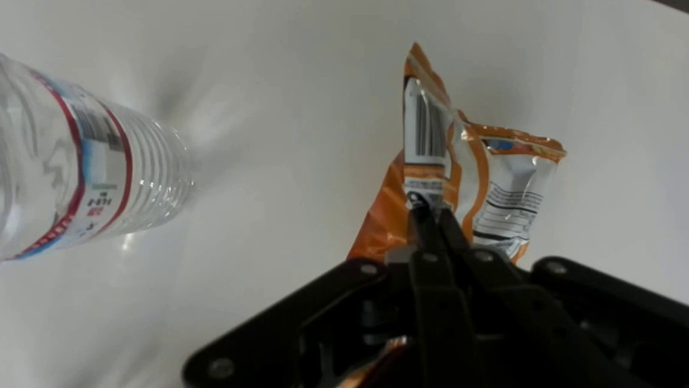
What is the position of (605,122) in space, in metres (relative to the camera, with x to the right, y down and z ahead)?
(0.168, -0.046, 0.278)

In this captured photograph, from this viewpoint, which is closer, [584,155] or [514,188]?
[514,188]

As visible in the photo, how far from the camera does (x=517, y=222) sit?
0.651ft

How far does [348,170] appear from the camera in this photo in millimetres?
271

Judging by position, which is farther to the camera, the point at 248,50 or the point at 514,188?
the point at 248,50

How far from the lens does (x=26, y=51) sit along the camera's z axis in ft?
0.855

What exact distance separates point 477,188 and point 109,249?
0.216 m

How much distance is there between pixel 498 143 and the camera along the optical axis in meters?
0.196

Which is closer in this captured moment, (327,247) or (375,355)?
(375,355)

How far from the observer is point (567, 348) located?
82 millimetres

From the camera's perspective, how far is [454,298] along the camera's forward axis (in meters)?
0.100

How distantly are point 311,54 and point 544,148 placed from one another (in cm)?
14.6

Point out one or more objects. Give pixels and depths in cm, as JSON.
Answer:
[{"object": "bottle", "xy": [97, 163], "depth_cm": 14.5}]

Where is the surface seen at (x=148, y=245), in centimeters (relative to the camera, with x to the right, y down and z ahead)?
(-11.8, 3.1, 26.7)

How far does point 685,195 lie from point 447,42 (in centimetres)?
18.5

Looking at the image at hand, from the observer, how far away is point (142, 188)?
186mm

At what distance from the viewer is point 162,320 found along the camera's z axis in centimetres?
26.8

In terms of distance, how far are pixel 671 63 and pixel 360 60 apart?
0.201m
